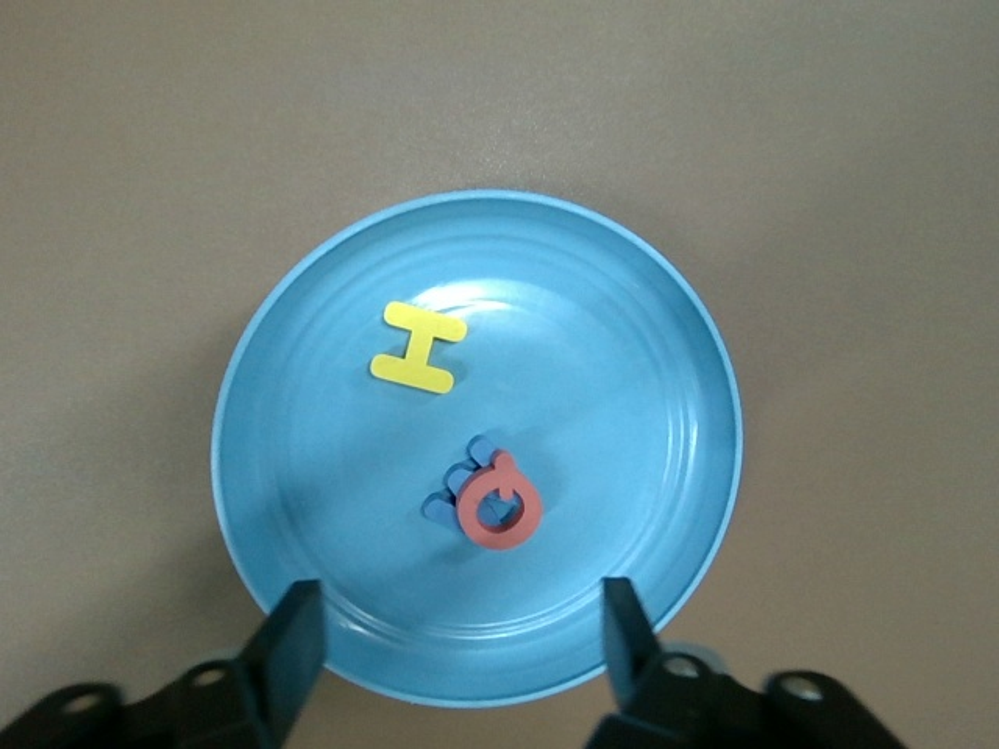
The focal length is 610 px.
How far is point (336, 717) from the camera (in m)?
0.256
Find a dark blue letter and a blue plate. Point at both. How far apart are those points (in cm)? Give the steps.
Dark blue letter: at (456, 482), depth ≈ 23.7 cm
Blue plate: at (626, 404), depth ≈ 24.8 cm
Gap across the image ≈ 7.5 cm
Depth gap = 24.8 - 23.7 = 1.1 cm
Straight-line distance = √(gap across the image² + depth gap²) = √(7.5² + 1.1²) = 7.6 cm
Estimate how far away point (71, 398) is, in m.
0.224
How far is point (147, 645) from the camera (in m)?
0.240
